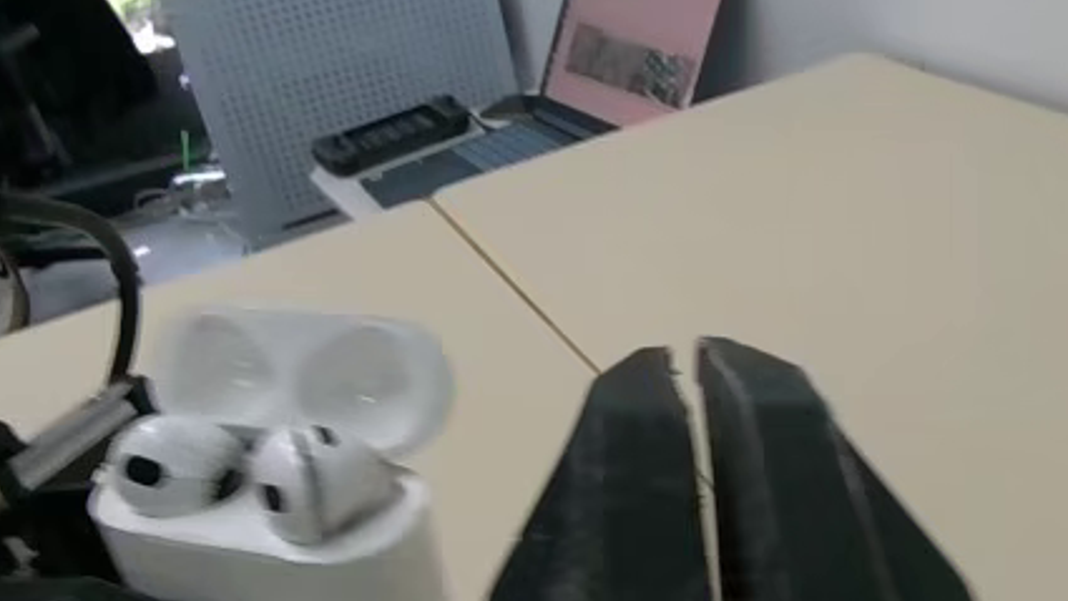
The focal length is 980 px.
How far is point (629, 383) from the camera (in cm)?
8.3
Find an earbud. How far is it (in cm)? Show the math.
Pixel: (320, 481)
Opposite edges: (261, 504), (369, 450)
Span in the image = sqrt((369 - 261)^2 + (504 - 450)^2) = 121 px
Real span ≈ 1.7 cm
Depth = focal length * real span / span in the image = 980 * 1.7 / 121 = 13.8 cm
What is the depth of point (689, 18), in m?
1.034
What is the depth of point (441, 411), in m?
0.146
